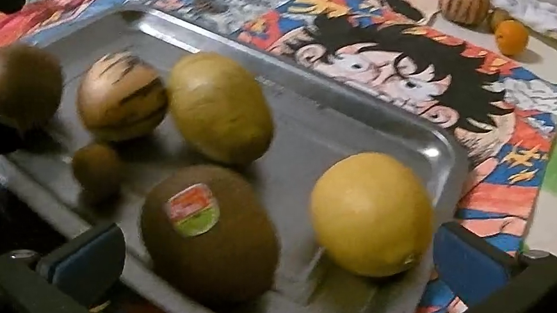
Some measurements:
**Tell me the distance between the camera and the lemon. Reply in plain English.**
The picture puts the lemon at a depth of 0.202 m.

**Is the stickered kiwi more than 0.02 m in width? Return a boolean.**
true

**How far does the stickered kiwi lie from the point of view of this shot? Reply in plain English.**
In camera coordinates, the stickered kiwi has a depth of 0.185 m.

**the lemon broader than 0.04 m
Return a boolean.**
true

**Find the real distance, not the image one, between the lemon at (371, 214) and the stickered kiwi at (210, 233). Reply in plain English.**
The lemon and the stickered kiwi sit about 0.070 m from each other.

